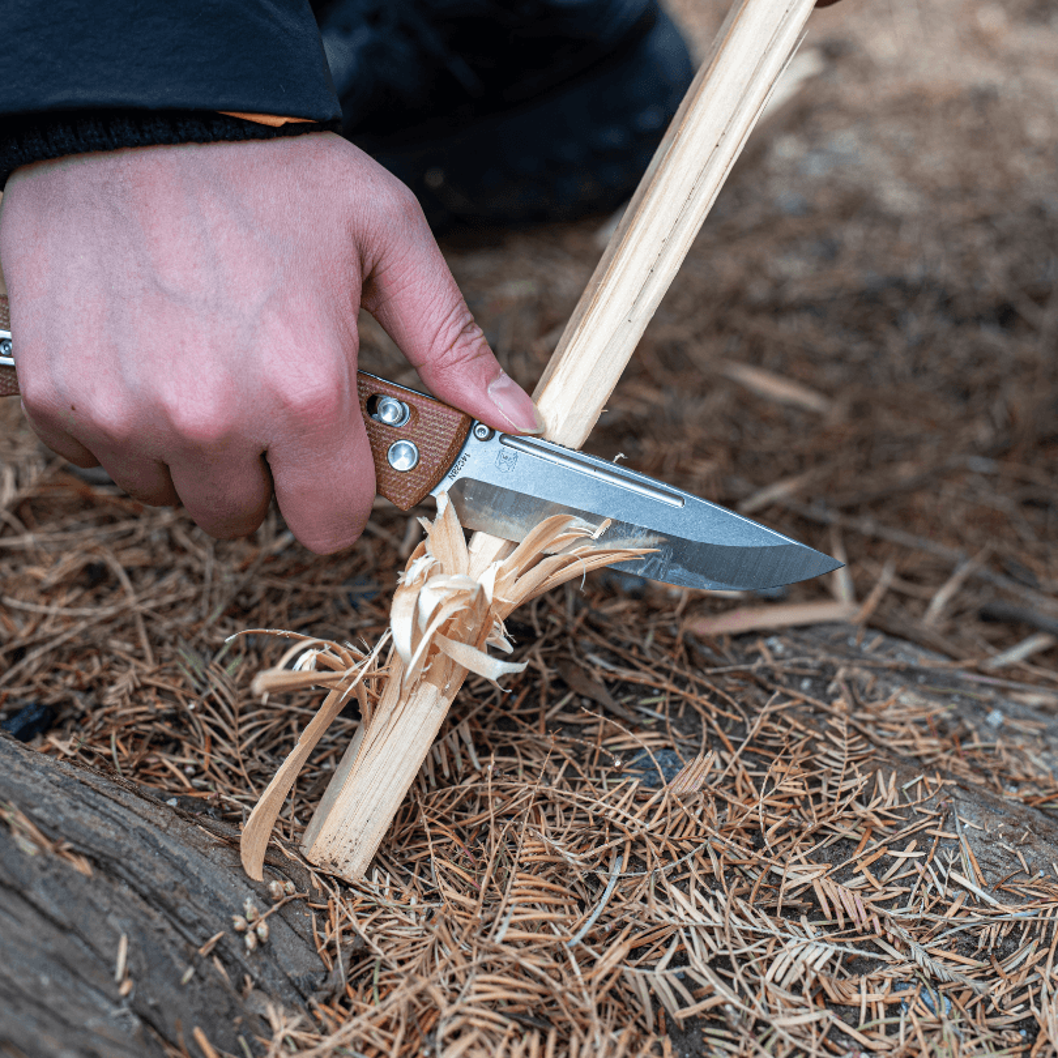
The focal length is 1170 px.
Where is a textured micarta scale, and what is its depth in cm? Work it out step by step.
Location: (419, 430)
Edge pixels: (392, 383), (427, 495)
Span in the image = √((427 − 392)² + (495 − 383)²) = 117 px
Actual span ≈ 2.7 cm
Depth = focal length × actual span ÷ span in the image = 1170 × 2.7 ÷ 117 = 27.0 cm
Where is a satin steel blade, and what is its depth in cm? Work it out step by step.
Location: (634, 510)
Edge pixels: (453, 463), (833, 568)
Span in the image = √((833 − 453)² + (568 − 463)²) = 394 px
Actual span ≈ 9.0 cm
Depth = focal length × actual span ÷ span in the image = 1170 × 9.0 ÷ 394 = 26.7 cm
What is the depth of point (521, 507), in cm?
26.8
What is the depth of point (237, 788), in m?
0.262
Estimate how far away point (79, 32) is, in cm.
24.5
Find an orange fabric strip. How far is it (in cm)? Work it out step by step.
Location: (263, 118)
Edge pixels: (217, 111), (312, 119)
Span in the image = √((312 − 217)² + (119 − 111)²) = 95 px
Actual span ≈ 2.1 cm
Depth = focal length × actual span ÷ span in the image = 1170 × 2.1 ÷ 95 = 25.9 cm
